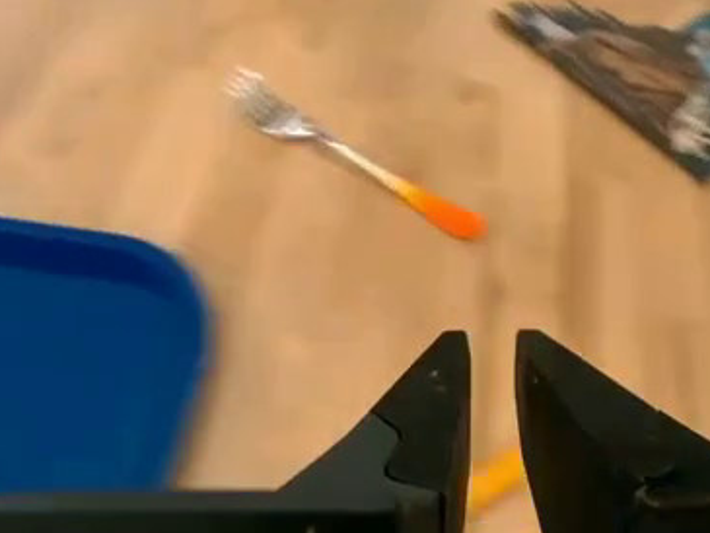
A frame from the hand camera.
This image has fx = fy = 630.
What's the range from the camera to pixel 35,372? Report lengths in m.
0.360
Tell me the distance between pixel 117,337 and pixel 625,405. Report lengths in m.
0.337
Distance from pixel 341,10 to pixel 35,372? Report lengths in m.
0.344
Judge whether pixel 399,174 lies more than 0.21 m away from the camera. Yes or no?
Yes
